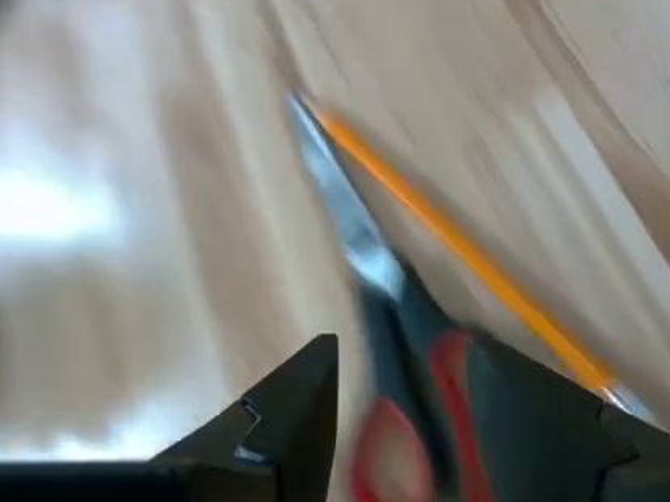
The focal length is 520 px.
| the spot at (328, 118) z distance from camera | 23.0 centimetres |
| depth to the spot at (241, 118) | 25.9 centimetres |
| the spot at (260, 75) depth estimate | 25.8 centimetres |
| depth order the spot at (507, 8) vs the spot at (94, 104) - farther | The spot at (94, 104) |
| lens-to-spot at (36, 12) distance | 39.1 centimetres |
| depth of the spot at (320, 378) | 8.1 centimetres |
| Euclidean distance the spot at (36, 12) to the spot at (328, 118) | 28.9 centimetres |
